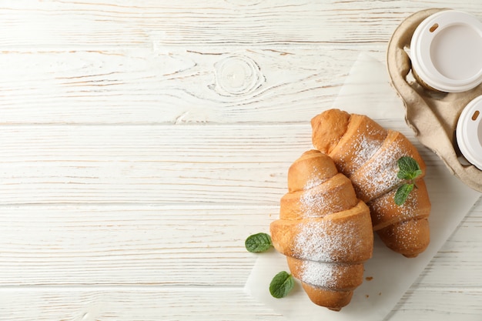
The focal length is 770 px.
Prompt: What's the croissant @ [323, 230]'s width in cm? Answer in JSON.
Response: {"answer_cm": 10.1}

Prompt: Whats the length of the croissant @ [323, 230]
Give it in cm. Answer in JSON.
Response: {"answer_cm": 16.5}

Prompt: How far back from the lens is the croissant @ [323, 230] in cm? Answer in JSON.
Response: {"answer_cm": 77.9}

